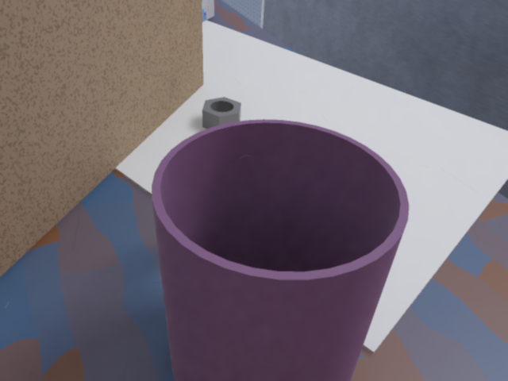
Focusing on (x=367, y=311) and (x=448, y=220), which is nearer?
(x=367, y=311)

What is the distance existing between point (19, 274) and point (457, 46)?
0.731 m

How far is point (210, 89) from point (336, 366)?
34.0cm

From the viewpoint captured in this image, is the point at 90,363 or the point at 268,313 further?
the point at 90,363

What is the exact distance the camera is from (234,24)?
2.027 feet

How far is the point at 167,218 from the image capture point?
5.59 inches

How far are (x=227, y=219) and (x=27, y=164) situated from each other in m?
0.121

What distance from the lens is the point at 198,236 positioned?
214 millimetres

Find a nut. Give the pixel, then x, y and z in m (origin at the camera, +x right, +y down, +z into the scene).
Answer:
(221, 117), at (-0.028, -0.061, 0.375)

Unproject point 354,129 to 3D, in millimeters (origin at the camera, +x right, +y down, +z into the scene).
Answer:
(91, -55, 403)

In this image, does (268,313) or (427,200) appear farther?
(427,200)

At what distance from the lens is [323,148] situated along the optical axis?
0.195 meters

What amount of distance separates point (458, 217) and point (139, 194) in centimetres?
22.6

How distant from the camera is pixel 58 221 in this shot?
0.289 metres

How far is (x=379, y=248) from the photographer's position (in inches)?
5.38

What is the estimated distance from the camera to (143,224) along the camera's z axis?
295mm

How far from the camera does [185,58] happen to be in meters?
0.405

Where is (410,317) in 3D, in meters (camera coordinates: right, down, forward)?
(0.087, 0.071, 0.247)
